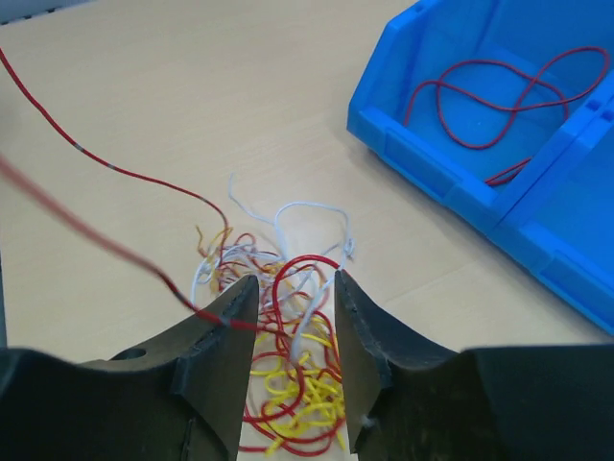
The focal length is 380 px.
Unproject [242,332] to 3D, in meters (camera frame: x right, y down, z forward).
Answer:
(-0.020, 0.030, 0.113)

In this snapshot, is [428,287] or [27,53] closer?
[428,287]

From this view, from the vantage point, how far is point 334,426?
0.843 ft

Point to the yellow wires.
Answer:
(312, 409)

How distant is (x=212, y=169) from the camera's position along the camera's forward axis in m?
0.366

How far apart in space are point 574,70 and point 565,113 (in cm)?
4.2

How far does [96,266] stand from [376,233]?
0.793 feet

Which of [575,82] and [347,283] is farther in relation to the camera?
[575,82]

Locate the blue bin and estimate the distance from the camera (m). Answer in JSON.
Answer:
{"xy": [432, 163], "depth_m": 0.289}

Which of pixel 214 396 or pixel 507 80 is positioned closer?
pixel 214 396

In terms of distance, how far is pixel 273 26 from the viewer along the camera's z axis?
462mm

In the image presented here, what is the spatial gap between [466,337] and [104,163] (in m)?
0.363

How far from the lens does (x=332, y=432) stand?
0.255 metres

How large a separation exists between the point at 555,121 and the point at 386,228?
0.202 meters

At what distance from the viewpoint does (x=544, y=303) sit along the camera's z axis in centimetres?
29.7

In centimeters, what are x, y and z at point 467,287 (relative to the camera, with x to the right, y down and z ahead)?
(12.8, 4.4, 30.4)

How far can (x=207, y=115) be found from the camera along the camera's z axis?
39.8 centimetres

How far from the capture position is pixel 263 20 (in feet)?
1.538

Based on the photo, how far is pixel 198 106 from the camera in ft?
1.327
